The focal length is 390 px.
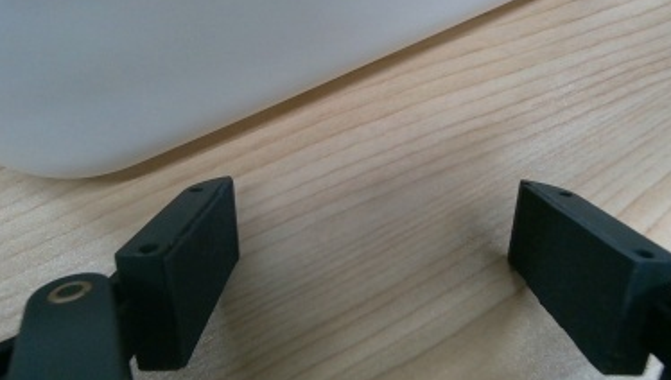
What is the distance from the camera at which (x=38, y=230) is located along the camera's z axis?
0.350ft

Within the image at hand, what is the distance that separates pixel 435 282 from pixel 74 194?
10.4 cm

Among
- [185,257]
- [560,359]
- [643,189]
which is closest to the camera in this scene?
[185,257]

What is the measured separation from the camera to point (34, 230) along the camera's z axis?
107mm

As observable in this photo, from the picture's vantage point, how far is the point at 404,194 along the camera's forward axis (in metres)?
0.11

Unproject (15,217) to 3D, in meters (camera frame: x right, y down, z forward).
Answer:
(-0.089, 0.008, 0.108)

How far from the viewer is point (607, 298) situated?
6.1cm

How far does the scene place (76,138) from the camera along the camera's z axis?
92mm

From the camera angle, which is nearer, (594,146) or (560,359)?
(560,359)

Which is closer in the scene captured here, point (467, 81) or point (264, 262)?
point (264, 262)

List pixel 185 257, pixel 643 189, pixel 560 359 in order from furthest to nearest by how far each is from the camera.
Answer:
1. pixel 643 189
2. pixel 560 359
3. pixel 185 257

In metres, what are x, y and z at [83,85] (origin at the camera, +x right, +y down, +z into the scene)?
(-0.053, -0.022, 0.082)

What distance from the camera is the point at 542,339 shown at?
9.5 centimetres

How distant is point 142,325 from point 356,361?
0.05 meters

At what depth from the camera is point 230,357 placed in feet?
0.31

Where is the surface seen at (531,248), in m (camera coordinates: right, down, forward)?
(0.043, 0.013, 0.084)

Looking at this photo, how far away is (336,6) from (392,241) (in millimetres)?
63

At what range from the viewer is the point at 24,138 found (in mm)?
87

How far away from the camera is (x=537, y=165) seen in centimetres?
11.8

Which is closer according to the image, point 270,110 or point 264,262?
point 264,262

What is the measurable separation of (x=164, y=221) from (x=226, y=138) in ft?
0.18

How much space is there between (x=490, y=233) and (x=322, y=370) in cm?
5.7

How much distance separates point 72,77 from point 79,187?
45 millimetres
